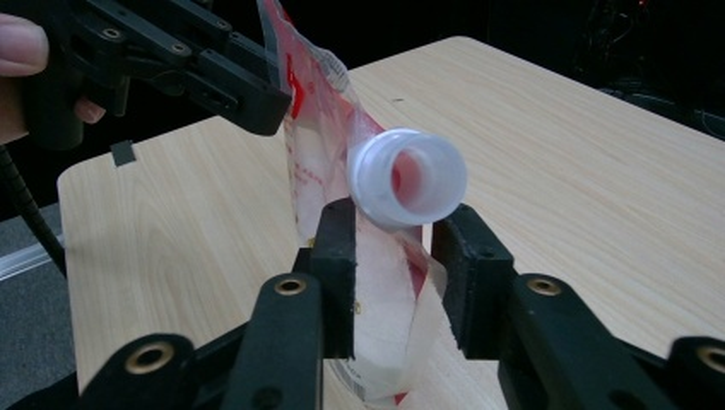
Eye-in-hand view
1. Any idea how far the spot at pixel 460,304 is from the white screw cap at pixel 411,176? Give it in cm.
3 cm.
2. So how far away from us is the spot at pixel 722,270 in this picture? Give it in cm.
28 cm.
